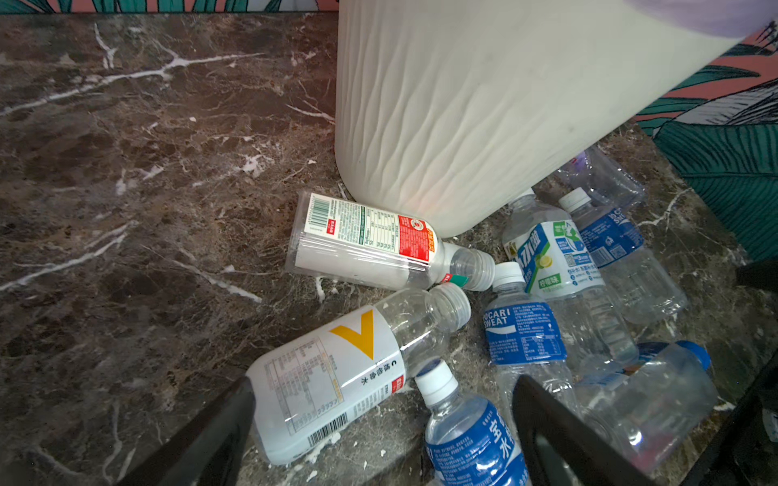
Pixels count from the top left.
For the fingers to line up with the yellow-V bottle at pixel [337, 369], the hand should shift 2.8 centimetres to the left.
